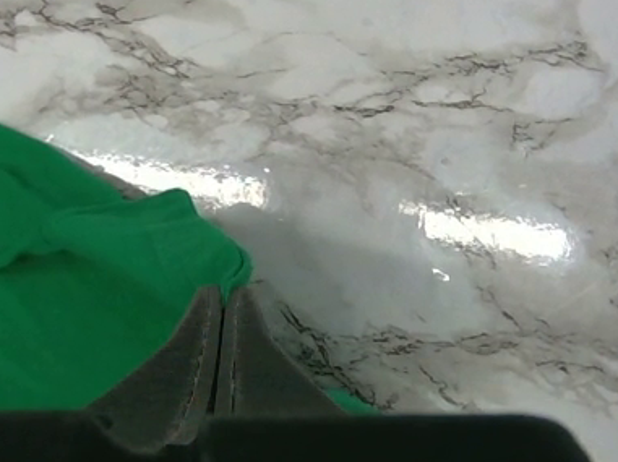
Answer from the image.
the point at (427, 378) further than 18 centimetres from cam

Yes

Can you tell how far the point at (294, 281) is from the camera (cm)?

33.9

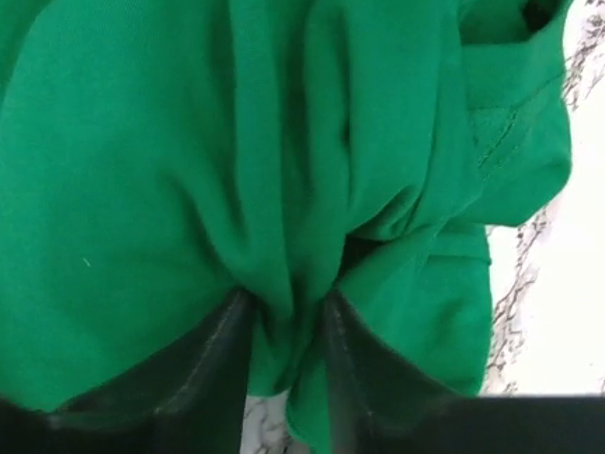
the point at (331, 59) further than 9 centimetres from cam

Yes

Can you tell how far the point at (75, 356) is from the camera (cm)?

13.9

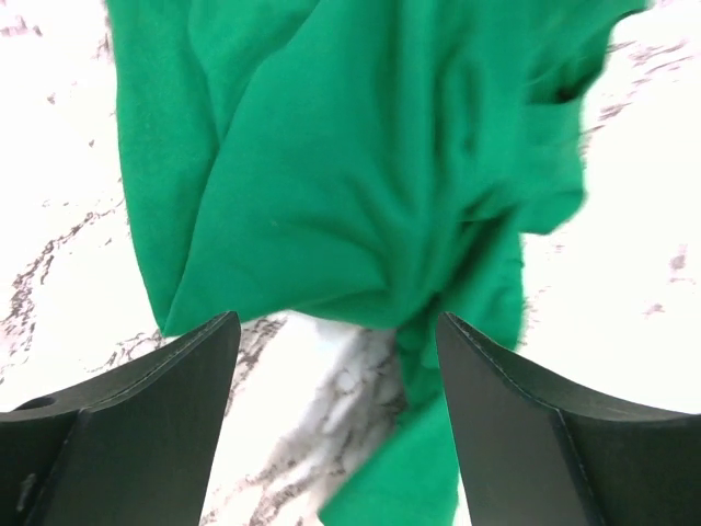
the point at (43, 169) further than 28 centimetres from cam

No

Can you tell how far the point at (140, 123) is from the camera (cm)?

18.4

